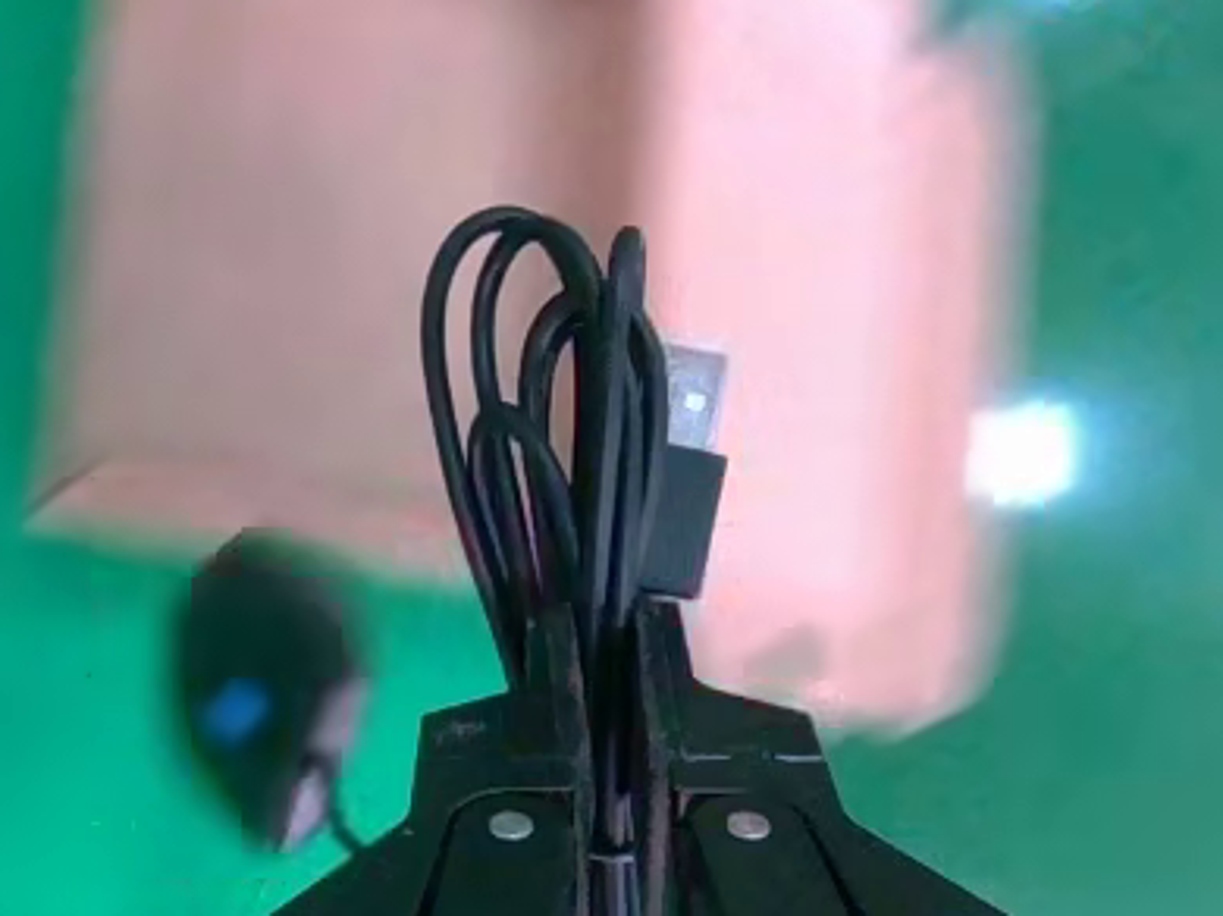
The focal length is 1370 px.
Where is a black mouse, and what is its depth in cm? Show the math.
Position in the image: (271, 688)
Endpoints: (235, 538), (305, 840)
Span in pixels = √((305 − 235)² + (840 − 538)²) = 310 px
Actual span ≈ 9.4 cm
Distance = focal length × actual span ÷ span in pixels = 1370 × 9.4 ÷ 310 = 41.5 cm
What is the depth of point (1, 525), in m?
0.380
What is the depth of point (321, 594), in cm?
42.1
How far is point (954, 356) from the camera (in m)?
0.528
